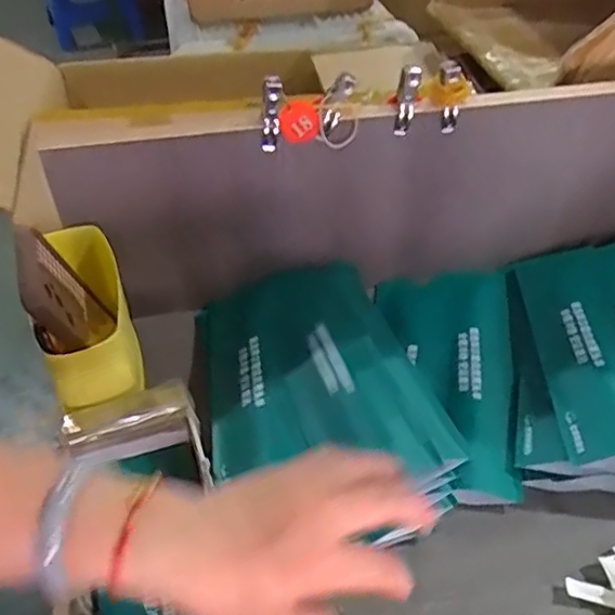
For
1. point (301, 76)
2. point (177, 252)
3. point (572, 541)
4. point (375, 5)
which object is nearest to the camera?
point (572, 541)

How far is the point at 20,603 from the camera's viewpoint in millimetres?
941

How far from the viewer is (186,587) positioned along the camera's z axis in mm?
310

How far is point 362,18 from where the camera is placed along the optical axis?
3.655 ft

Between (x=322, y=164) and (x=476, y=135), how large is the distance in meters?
0.14

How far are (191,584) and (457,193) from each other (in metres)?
0.45

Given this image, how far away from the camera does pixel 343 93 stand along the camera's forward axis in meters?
0.54

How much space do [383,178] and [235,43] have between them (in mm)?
604

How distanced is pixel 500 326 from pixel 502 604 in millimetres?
266

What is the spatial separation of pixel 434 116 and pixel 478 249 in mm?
176

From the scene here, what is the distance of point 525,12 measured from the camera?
96.7 centimetres

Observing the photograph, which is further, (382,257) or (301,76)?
(301,76)

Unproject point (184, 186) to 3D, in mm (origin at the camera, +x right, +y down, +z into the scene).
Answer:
(-108, -106, 576)

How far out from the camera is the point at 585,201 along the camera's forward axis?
2.202ft

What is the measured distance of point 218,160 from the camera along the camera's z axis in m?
0.56

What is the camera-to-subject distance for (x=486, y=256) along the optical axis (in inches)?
27.35

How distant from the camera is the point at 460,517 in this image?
50.8 centimetres

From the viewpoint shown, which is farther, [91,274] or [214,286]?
[214,286]

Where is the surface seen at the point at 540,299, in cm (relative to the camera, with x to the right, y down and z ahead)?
(22.9, -0.8, 64.4)

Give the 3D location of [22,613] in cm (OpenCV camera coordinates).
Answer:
(-41.0, 43.9, 94.1)

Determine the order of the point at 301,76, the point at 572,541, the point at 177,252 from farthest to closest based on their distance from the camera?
1. the point at 301,76
2. the point at 177,252
3. the point at 572,541

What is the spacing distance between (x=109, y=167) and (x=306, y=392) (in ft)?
0.81

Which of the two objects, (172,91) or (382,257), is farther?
(172,91)
